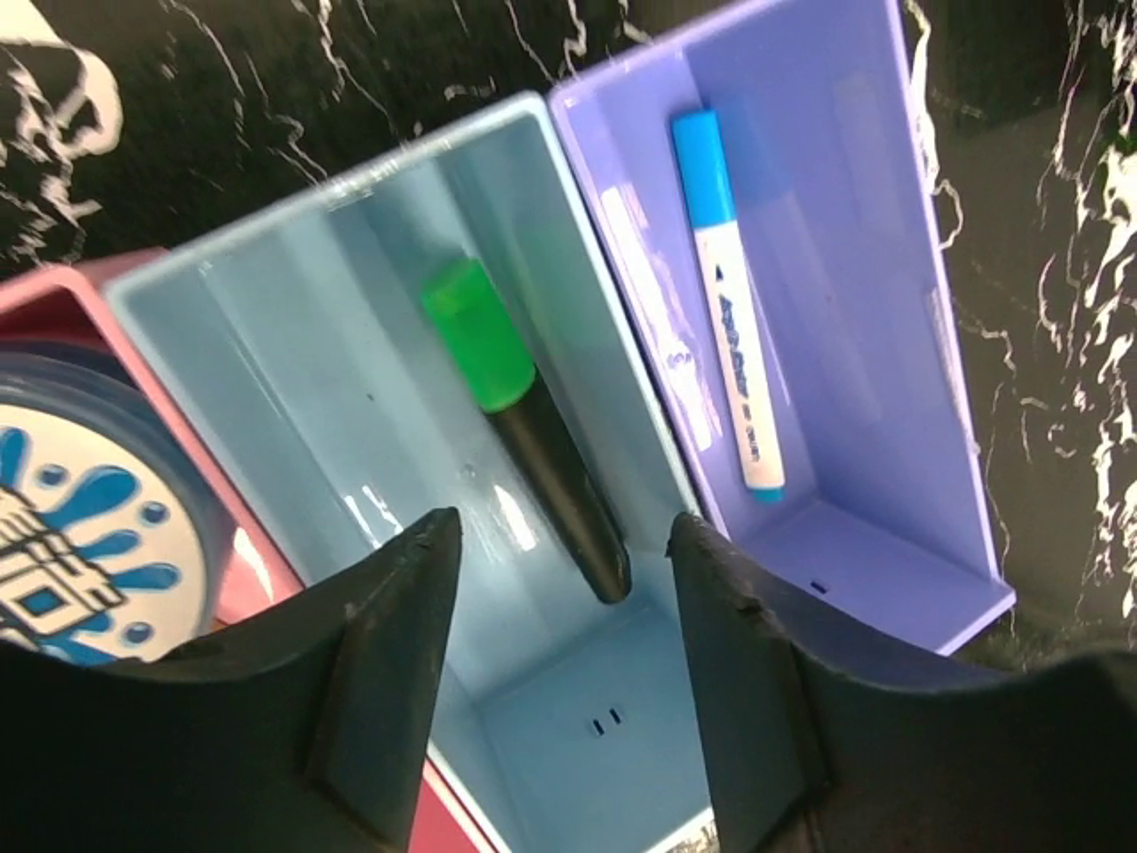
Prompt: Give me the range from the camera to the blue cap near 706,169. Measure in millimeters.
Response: 190 mm

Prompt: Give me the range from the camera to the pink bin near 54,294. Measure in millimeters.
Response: 99 mm

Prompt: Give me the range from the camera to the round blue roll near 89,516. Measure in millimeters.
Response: 105 mm

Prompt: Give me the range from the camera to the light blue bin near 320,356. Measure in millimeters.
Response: 177 mm

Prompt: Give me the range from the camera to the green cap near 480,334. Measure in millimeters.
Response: 175 mm

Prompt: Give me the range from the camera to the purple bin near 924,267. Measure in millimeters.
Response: 156 mm

